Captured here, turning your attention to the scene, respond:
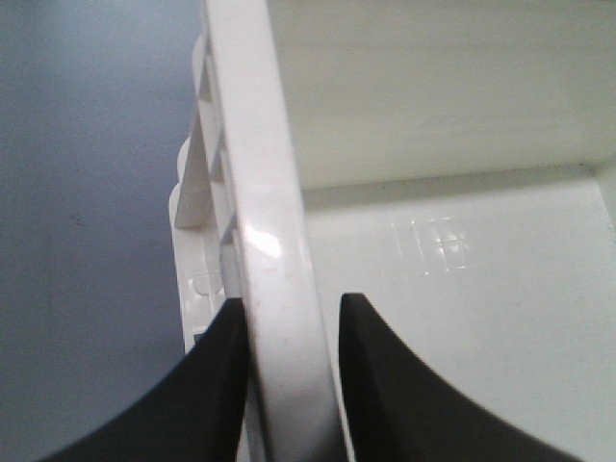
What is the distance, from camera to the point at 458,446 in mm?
62

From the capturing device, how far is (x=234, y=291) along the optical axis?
0.413ft

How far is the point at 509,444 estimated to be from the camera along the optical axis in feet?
0.20

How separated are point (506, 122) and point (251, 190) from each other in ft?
0.83

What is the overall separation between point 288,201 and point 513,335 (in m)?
0.30

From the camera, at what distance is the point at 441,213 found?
0.37 metres

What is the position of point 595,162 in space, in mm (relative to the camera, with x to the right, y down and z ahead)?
(260, -42, 419)

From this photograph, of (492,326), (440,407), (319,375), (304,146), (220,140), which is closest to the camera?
(440,407)

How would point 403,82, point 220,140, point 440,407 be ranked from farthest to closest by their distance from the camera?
1. point 403,82
2. point 220,140
3. point 440,407

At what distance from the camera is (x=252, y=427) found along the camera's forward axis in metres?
0.10

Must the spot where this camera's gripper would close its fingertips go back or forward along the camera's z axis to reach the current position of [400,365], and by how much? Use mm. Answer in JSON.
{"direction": "back", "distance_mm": 35}

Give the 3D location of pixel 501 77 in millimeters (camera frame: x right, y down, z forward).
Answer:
(108, -71, 254)

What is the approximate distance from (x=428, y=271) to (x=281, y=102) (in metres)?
0.26

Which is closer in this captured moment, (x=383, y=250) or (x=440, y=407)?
(x=440, y=407)

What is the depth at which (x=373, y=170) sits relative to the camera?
343 millimetres

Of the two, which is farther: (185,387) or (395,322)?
(395,322)

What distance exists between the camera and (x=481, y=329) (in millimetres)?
347

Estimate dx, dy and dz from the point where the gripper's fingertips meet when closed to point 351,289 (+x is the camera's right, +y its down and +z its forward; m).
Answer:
(0.038, 0.024, 0.210)

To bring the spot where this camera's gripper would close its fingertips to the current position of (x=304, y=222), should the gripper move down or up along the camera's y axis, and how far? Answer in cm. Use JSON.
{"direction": "up", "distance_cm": 2.7}

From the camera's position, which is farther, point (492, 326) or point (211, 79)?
point (492, 326)

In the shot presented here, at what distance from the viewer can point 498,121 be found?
31.1 cm

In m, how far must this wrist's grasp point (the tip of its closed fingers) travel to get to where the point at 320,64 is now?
0.12

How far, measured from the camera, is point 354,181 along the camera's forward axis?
1.167 ft

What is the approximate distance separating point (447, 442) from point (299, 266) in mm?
55

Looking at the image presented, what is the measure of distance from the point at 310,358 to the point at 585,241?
373mm

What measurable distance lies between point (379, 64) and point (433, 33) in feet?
0.08

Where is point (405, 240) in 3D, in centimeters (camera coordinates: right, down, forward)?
(8.2, 2.2, 35.9)
